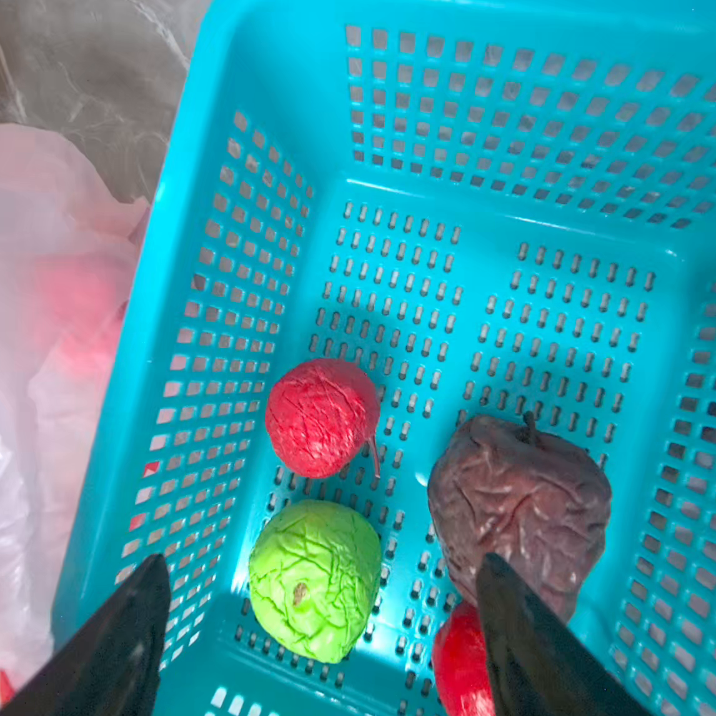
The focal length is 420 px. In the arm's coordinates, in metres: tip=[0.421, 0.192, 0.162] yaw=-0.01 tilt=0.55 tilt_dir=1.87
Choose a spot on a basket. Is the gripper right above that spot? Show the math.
Basket: at (574, 197)
Where the gripper would land: (373, 452)
Error right in the image ~ 0.100 m
Error up in the image ~ 0.124 m
Image right, in the arm's axes = (cos(yaw), sin(yaw)) = (cos(-0.01), sin(-0.01)) = (1.000, -0.010)
Image up, in the arm's axes = (-sin(yaw), cos(yaw)) = (0.010, 1.000)
Move = error right * image right + error up * image up = 0.100 * (1.000, -0.010) + 0.124 * (0.010, 1.000) = (0.101, 0.123) m
Target = tip + move = (0.421, 0.192) + (0.101, 0.123) = (0.522, 0.315) m
Distance to move = sqrt(0.101**2 + 0.123**2) = 0.159 m
Lined up (within 0.02 m)? 0.159 >= 0.02, so no
